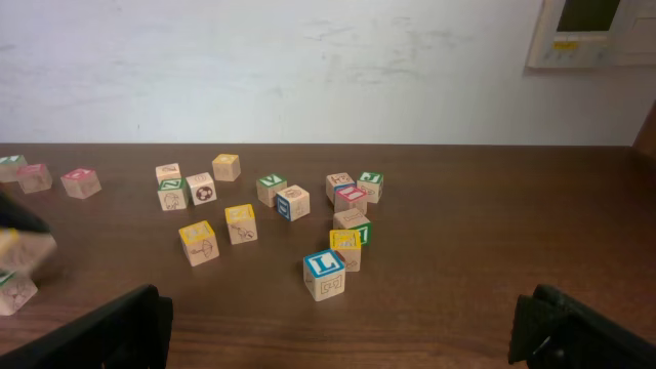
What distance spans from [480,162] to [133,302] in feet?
1.90

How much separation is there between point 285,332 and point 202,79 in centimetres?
46.4

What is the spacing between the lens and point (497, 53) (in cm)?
55.7

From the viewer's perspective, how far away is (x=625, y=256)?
35.8 centimetres

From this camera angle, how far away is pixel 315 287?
0.973ft

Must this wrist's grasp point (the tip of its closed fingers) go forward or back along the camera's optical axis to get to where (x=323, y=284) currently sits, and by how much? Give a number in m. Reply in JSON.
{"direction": "forward", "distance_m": 0.202}

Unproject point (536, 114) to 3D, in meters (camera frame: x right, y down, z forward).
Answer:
(0.389, -0.127, 0.607)

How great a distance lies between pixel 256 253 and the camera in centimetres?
36.1

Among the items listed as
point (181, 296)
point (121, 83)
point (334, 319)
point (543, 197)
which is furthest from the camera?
point (121, 83)

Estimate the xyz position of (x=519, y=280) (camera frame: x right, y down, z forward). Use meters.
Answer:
(0.193, 0.096, 0.327)

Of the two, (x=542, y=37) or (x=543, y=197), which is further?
(x=542, y=37)

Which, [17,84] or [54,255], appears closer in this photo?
[54,255]

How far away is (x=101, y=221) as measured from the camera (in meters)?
0.41

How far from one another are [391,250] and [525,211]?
0.20 metres

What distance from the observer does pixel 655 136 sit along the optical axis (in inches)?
23.51

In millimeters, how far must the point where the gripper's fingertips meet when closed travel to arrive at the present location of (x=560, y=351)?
58

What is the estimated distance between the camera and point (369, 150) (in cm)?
60.6

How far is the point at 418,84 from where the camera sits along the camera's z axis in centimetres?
58.1

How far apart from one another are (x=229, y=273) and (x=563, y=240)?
0.38 metres

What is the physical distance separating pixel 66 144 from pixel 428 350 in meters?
0.72

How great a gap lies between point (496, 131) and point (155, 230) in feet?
1.95

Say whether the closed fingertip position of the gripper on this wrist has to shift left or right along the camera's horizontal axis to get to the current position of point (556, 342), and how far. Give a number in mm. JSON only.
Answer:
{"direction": "right", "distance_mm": 54}

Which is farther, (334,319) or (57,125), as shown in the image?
(57,125)

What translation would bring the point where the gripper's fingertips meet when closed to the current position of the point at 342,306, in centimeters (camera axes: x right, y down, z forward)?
(1.6, 7.7, 20.4)

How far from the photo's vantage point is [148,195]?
46.7 centimetres

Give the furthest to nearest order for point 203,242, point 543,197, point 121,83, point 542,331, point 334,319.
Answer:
point 121,83 → point 543,197 → point 203,242 → point 334,319 → point 542,331

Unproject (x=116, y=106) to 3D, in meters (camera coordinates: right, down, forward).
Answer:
(-0.379, -0.140, 0.600)
